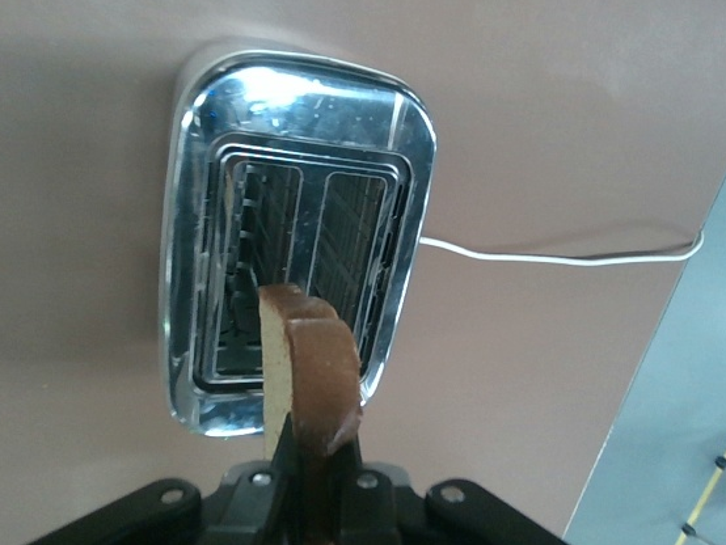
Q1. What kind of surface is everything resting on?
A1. A plain brownish flat surface

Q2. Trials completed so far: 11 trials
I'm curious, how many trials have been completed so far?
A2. So far, 11 trials have been completed.

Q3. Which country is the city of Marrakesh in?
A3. Morocco

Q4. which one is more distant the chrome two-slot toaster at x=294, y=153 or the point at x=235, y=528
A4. the chrome two-slot toaster at x=294, y=153

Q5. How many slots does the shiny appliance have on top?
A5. Two slots

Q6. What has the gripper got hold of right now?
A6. The gripper is holding a piece of bread.

